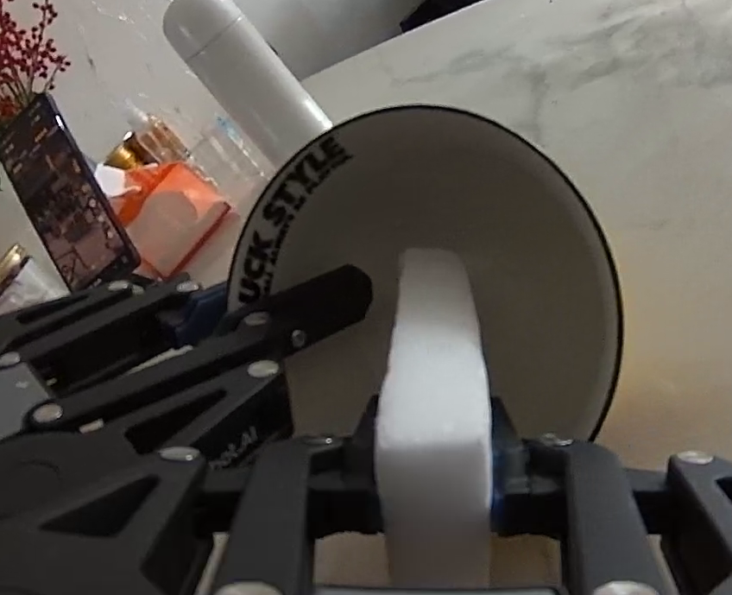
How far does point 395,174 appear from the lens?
174 mm

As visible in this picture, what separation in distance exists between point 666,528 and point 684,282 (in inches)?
5.44

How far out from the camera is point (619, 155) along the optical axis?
0.27 m

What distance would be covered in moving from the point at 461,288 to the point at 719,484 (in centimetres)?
7.5

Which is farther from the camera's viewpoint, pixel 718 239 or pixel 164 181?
pixel 164 181

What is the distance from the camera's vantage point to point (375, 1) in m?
1.21

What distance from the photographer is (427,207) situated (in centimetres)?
17.1

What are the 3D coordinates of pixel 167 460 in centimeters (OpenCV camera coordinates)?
(-3.0, 2.4, 9.0)

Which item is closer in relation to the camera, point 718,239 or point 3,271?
point 718,239

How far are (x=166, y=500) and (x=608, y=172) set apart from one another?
0.24 meters

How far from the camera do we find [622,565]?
6.1 cm

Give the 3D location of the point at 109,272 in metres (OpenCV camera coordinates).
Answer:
(-0.206, -0.017, 0.487)

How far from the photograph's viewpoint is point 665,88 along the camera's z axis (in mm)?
281

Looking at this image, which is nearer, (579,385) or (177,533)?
(177,533)

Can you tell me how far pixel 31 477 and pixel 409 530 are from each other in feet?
0.26

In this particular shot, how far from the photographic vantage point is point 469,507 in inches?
3.49

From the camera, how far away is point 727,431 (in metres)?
0.15

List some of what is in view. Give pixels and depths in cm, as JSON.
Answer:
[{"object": "white sponge", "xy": [434, 360], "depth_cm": 11.0}]
